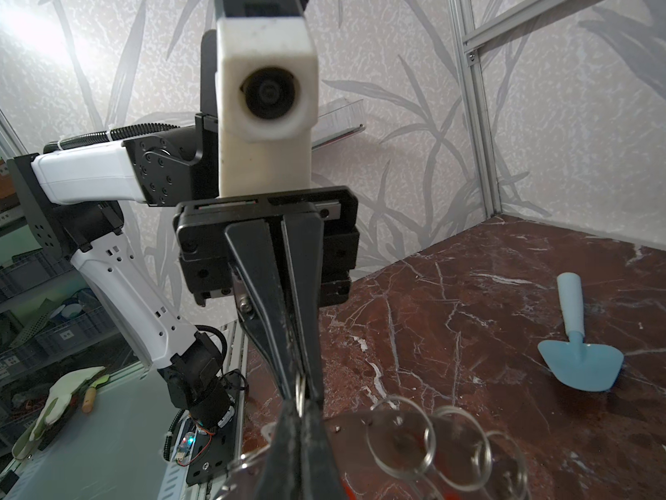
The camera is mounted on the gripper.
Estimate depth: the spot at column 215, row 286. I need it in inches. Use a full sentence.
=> In this image, the depth of the spot at column 215, row 286 is roughly 6.3 in.
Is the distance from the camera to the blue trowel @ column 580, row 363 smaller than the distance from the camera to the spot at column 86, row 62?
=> Yes.
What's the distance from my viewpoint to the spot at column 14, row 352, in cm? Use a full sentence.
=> The camera is separated from the spot at column 14, row 352 by 159.9 cm.
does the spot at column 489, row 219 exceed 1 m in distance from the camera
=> No.
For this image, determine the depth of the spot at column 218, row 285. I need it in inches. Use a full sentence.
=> The distance between the lens and the spot at column 218, row 285 is 6.3 in.
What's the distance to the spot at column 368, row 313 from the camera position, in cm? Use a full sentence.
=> Measured from the camera, the spot at column 368, row 313 is 60.2 cm away.
